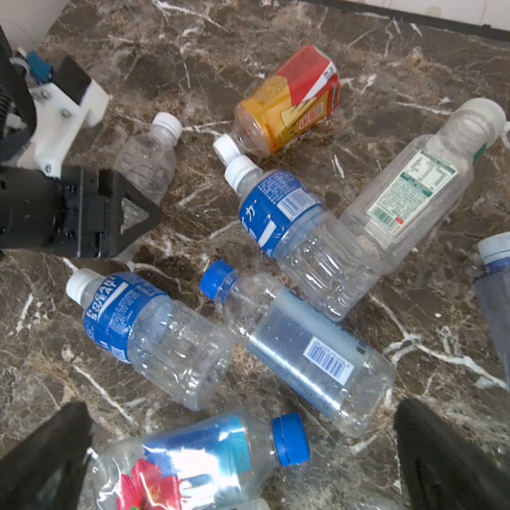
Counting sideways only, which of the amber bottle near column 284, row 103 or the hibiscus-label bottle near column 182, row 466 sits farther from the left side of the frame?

the amber bottle

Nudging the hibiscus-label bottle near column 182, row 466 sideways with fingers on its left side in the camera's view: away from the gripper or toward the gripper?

toward the gripper

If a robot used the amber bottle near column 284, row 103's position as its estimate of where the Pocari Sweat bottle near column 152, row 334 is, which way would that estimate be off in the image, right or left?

right

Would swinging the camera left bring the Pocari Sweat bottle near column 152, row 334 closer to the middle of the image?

yes

